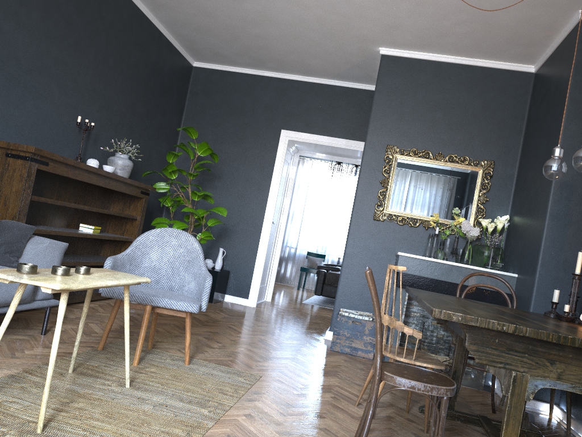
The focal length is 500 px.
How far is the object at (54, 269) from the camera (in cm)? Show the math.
Edges: (16, 268), (90, 271)
Real size ≈ 30.7 cm
Size in pixels = √((90 − 16)² + (271 − 268)²) = 74 px
Depth = focal length × real size / size in pixels = 500 × 30.7 / 74 = 207.4 cm
